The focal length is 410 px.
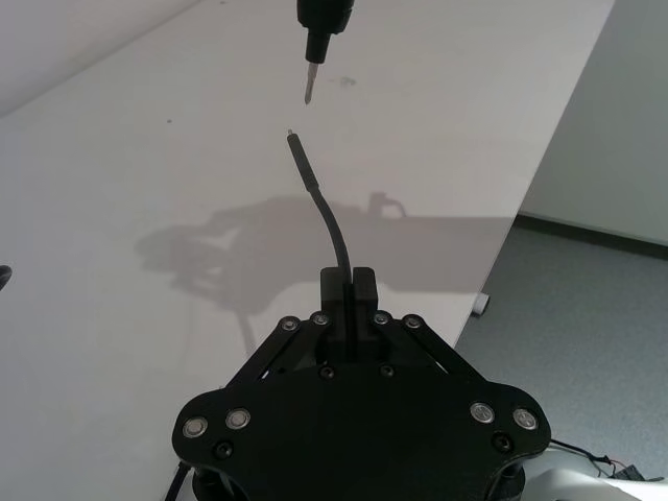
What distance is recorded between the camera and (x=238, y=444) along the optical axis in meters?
0.10

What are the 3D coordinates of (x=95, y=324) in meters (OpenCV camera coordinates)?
(-0.157, 0.047, 0.270)

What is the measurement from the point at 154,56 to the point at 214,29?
0.11 meters

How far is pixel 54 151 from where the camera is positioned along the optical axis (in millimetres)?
396

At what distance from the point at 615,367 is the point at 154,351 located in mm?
1231

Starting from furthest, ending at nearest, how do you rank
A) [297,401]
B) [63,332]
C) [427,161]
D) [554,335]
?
[554,335], [427,161], [63,332], [297,401]

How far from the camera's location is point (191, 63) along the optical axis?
0.53 meters

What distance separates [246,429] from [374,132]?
370 millimetres

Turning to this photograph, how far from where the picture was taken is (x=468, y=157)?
397 millimetres

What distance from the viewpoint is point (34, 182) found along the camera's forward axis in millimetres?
366

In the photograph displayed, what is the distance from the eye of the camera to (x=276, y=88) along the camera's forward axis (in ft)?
1.60

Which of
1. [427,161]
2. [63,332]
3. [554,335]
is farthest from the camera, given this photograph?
[554,335]

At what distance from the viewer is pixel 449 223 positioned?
339mm

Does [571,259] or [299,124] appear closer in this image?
[299,124]

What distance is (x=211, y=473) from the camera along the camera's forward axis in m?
0.10

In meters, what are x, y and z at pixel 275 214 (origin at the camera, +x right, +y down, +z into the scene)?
(-0.048, -0.032, 0.344)

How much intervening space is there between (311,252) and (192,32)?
1.545 ft

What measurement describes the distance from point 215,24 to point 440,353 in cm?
65.0

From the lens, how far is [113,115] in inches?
17.41

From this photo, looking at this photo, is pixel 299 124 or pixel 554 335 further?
pixel 554 335

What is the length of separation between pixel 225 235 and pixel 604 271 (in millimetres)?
1378

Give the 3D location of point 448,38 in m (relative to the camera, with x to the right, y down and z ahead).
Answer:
(0.157, -0.292, 0.556)

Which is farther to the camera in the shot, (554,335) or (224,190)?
(554,335)
